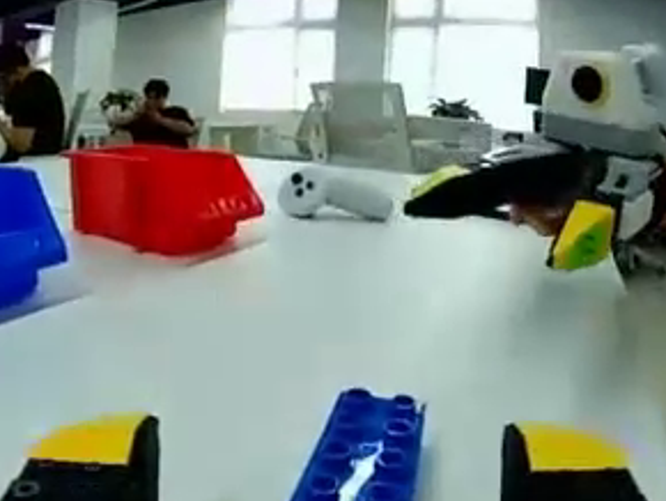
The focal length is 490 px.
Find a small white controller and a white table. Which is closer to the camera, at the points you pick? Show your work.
Small white controller: at (334, 194), depth ~ 55.9 cm
White table: at (235, 348), depth ~ 23.8 cm
Comparison: 23.8 < 55.9
Closer to the camera: white table
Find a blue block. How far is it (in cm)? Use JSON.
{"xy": [357, 476], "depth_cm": 12.1}
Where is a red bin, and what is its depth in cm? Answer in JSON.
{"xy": [164, 196], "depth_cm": 36.4}
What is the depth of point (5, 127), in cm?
205.0
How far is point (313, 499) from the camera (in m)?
0.111
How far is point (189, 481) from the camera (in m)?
0.139
